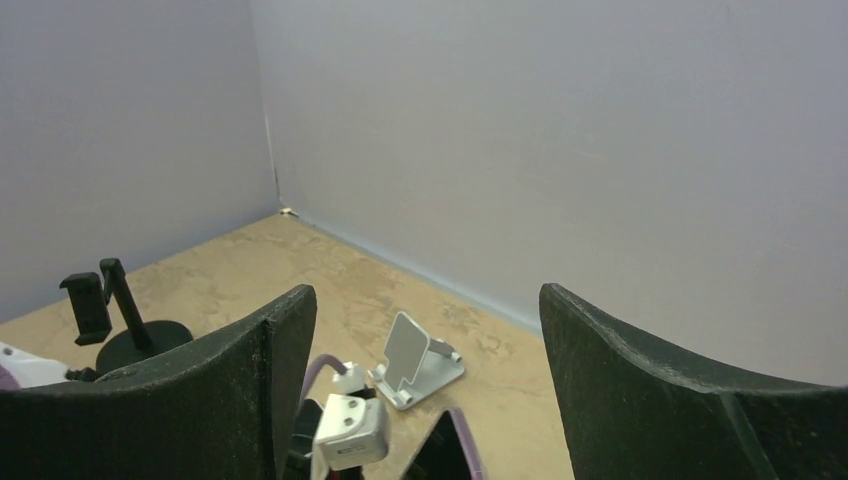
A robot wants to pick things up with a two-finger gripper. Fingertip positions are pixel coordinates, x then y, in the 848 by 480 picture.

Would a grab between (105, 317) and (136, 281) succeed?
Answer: No

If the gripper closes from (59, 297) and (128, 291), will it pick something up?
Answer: Yes

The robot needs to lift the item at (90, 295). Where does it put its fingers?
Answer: [[67, 321], [114, 278]]

